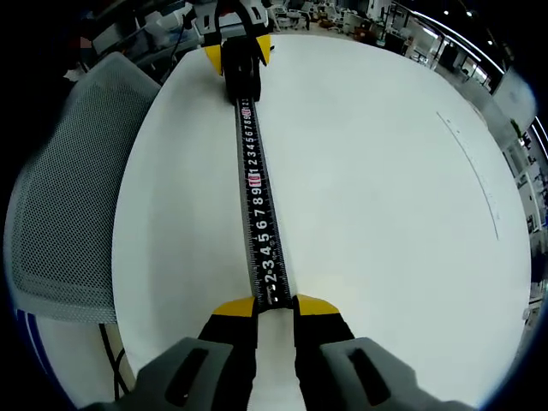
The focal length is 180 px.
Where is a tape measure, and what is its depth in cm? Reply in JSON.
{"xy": [265, 254], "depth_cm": 12.5}
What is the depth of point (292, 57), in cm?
27.2
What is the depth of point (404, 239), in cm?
13.9
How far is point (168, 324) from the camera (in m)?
0.11
